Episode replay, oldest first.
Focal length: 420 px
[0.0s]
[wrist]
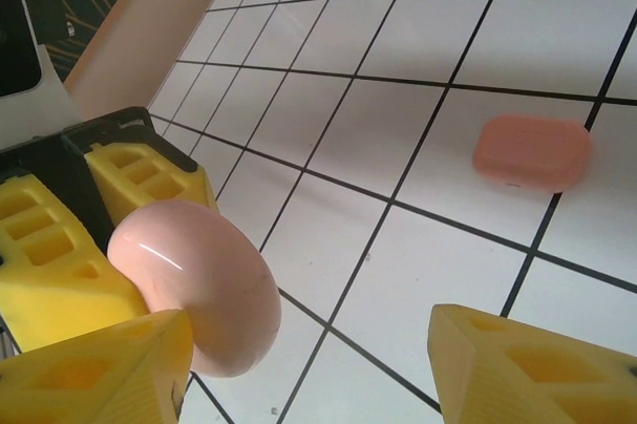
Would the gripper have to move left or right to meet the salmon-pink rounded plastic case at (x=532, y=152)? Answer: Right
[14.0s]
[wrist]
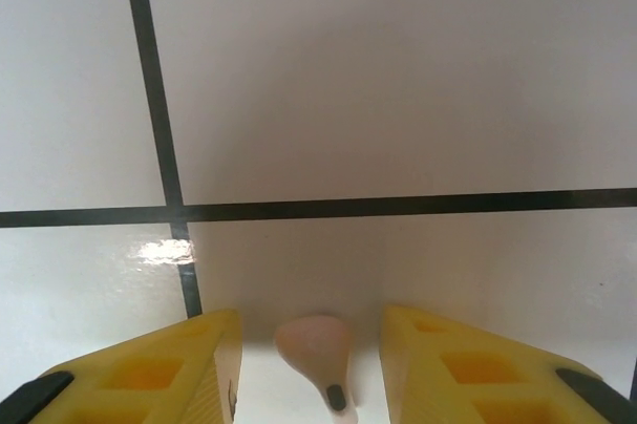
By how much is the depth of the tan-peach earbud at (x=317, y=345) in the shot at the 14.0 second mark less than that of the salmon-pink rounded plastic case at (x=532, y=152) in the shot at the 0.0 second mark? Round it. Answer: 14 centimeters
